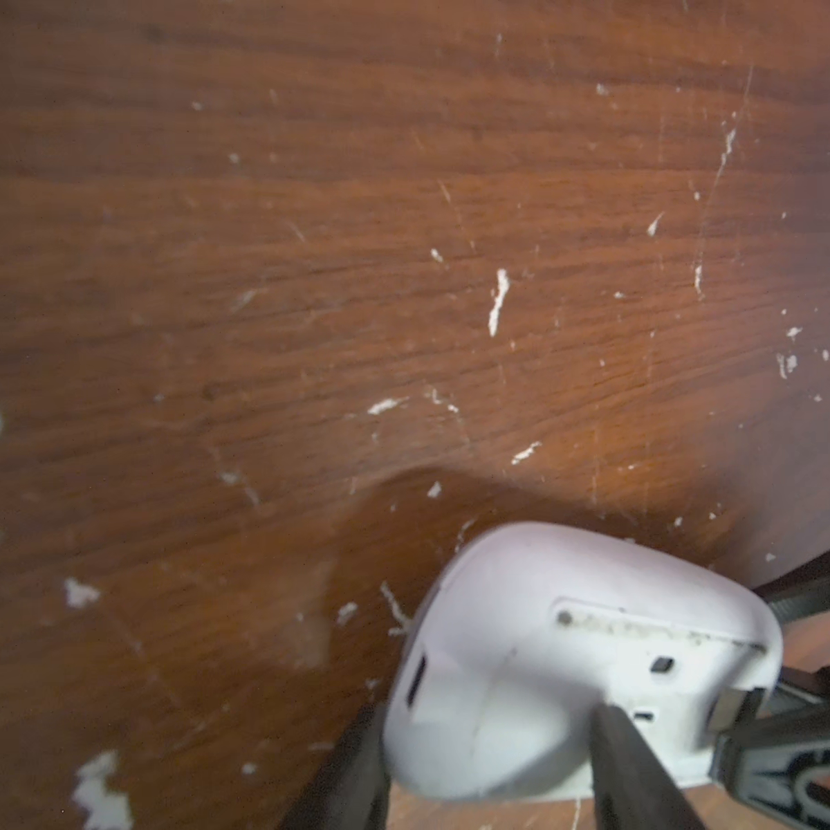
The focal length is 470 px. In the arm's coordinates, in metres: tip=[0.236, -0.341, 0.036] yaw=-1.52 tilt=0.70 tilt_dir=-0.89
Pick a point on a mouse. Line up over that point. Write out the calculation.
Mouse: pixel (540, 647)
Going straight down, the gripper lands at: (485, 702)
Offset right in the image ~ 0.005 m
Offset up in the image ~ 0.015 m
Image right, in the arm's axes = (cos(yaw), sin(yaw)) = (cos(-1.52), sin(-1.52)) = (0.051, -0.999)
Image up, in the arm's axes = (-sin(yaw), cos(yaw)) = (0.999, 0.051)
Move = offset right * image right + offset up * image up = 0.005 * (0.051, -0.999) + 0.015 * (0.999, 0.051) = (0.015, -0.004) m
New position = tip + move = (0.236, -0.341) + (0.015, -0.004) = (0.251, -0.345) m
Length of the move = sqrt(0.015**2 + (-0.004)**2) = 0.016 m
Already lined up (within 0.02 m)? 0.016 < 0.02, so yes
